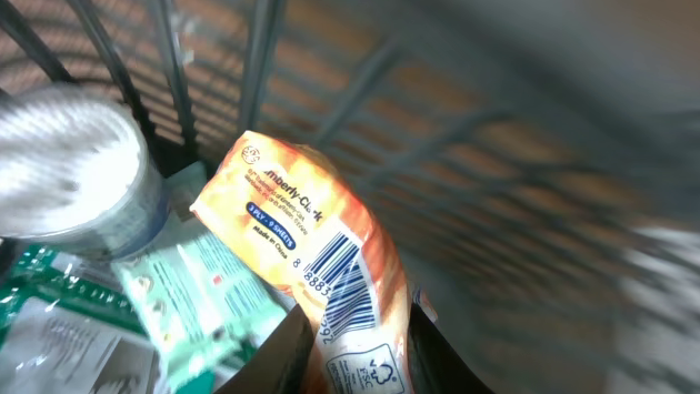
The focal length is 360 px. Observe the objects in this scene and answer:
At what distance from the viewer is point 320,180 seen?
0.082 meters

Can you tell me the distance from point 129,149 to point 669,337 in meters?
0.303

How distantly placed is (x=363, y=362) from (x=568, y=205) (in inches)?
4.41

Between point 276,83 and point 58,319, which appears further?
point 58,319

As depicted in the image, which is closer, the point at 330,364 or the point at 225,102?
the point at 330,364

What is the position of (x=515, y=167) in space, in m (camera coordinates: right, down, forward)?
(0.061, -0.011, 0.132)

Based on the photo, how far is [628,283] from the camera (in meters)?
0.193

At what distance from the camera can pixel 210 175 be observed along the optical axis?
0.915 feet

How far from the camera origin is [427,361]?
2.53 inches

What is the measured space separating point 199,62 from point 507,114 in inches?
4.66

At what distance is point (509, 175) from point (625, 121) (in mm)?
47

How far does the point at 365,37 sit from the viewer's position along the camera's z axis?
10.0 centimetres

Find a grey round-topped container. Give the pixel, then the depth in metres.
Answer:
(66, 173), 0.173 metres

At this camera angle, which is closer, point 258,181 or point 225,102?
point 258,181

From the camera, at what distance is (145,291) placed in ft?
0.767

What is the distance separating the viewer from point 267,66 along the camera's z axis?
13.0 cm

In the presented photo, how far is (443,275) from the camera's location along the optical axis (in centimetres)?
32.1

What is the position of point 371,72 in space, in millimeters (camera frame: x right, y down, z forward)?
(7, -39, 113)
